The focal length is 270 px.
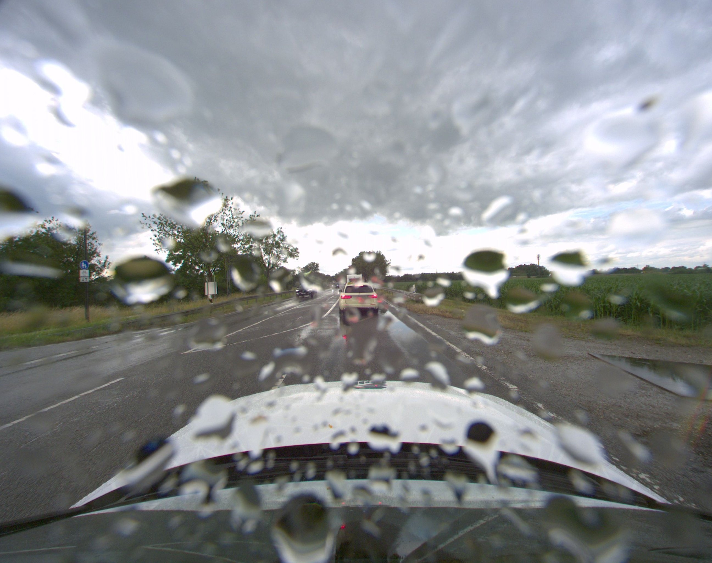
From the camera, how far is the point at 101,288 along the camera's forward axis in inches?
1273

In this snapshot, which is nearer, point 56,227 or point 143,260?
point 56,227

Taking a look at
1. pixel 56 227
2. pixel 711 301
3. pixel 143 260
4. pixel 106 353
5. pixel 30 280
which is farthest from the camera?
pixel 143 260

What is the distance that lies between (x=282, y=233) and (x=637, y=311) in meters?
43.2

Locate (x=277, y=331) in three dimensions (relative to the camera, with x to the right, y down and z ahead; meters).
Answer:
(-2.69, 1.63, 8.60)

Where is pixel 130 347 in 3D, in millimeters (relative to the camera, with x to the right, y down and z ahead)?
(-6105, 1761, 7065)

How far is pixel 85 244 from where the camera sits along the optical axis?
105 ft

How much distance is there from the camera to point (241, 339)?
7460mm

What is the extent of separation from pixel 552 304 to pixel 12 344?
2165cm

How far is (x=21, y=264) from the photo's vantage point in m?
25.0

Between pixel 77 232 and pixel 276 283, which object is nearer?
pixel 77 232

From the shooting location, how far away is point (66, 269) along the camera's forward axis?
2873 centimetres

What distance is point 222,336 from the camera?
813 centimetres

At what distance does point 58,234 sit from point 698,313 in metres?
47.9

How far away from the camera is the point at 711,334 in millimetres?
8178

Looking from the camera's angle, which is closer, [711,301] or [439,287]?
[711,301]

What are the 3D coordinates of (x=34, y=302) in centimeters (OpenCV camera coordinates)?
(-3171, 218, 2584)

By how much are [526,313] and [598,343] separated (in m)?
7.49

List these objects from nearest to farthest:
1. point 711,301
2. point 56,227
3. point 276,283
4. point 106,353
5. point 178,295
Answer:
point 106,353, point 711,301, point 56,227, point 178,295, point 276,283

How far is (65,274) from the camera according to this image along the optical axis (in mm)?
28487

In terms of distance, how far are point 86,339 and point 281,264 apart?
33.8m

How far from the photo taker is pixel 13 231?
2523 centimetres

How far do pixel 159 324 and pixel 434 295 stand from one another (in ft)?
94.8
